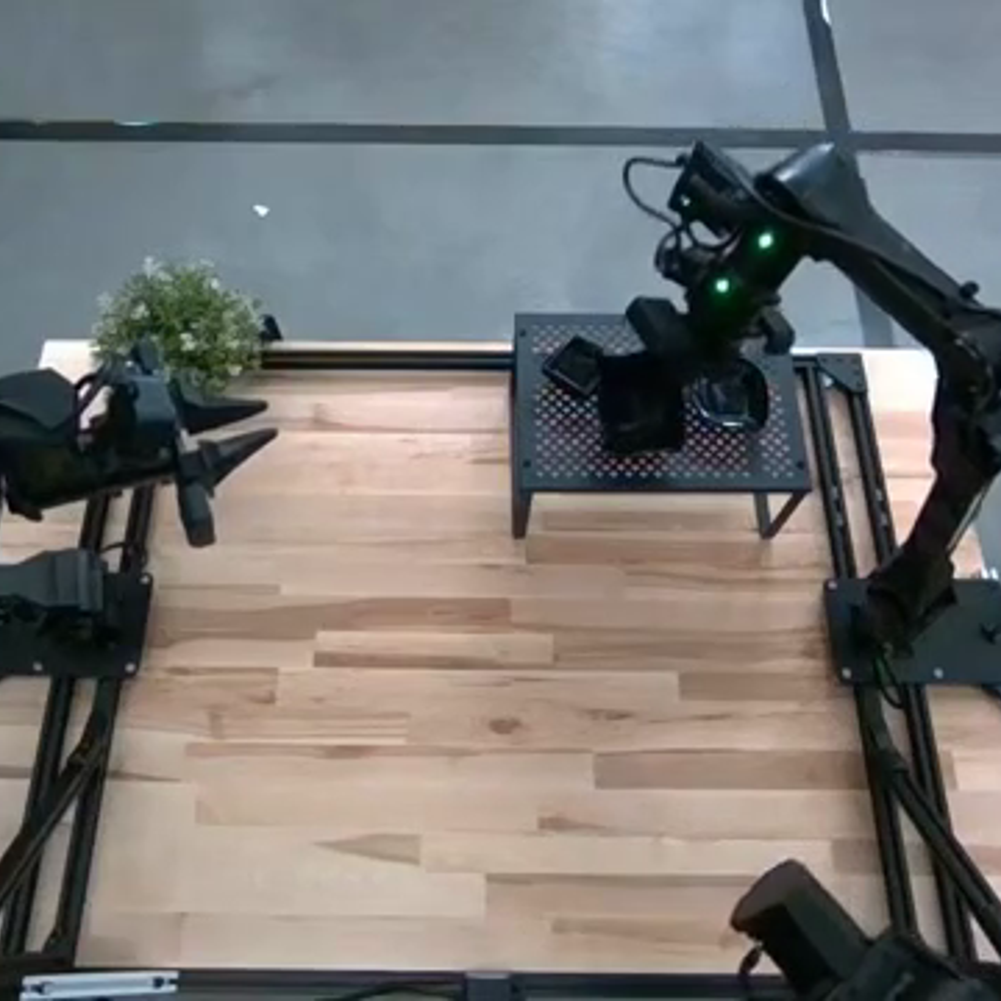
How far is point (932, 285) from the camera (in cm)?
68.7
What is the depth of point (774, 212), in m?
0.720
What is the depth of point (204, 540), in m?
0.726
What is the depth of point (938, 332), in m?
0.686
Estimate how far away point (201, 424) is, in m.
0.781
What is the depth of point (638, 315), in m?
0.825
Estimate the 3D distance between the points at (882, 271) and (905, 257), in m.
0.021
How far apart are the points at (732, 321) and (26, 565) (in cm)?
74.0
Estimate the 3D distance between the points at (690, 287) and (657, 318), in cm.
7.0
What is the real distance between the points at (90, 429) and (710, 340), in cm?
55.9
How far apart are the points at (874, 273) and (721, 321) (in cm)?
15.6
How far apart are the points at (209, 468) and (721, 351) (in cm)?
50.2
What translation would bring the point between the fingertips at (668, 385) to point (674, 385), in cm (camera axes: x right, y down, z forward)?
0.2, 0.2, -1.8
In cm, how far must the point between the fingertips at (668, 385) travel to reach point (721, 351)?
7.1
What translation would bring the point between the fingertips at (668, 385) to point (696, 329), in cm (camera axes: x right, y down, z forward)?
1.0, -4.4, -7.5
